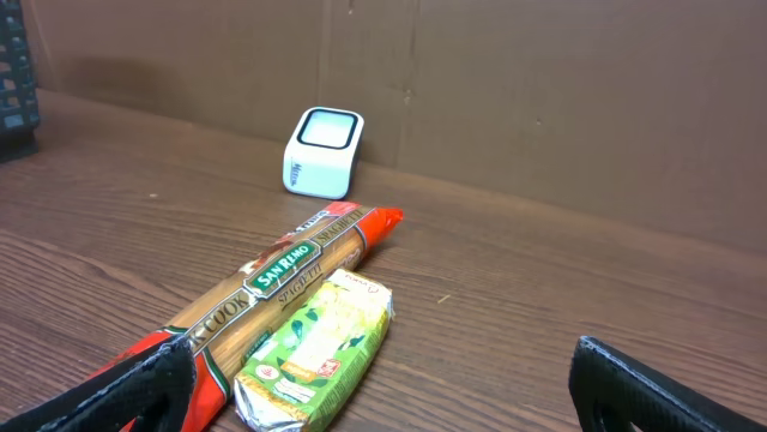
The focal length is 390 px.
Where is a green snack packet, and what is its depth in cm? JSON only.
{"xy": [296, 379], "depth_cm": 24.3}
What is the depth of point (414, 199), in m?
0.547
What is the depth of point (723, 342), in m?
0.362
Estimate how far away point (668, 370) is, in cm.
32.5
